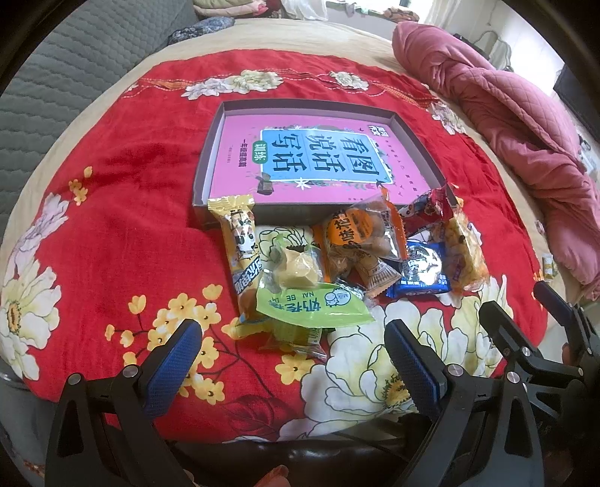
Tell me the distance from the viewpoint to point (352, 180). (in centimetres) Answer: About 26.6 centimetres
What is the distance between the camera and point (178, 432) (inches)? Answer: About 4.9 inches
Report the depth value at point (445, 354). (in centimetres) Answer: About 17.6 centimetres
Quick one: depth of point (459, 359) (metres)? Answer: About 0.177 metres
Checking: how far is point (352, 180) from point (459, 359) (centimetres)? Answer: About 24.0 centimetres
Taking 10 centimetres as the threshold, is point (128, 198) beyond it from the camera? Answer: Yes
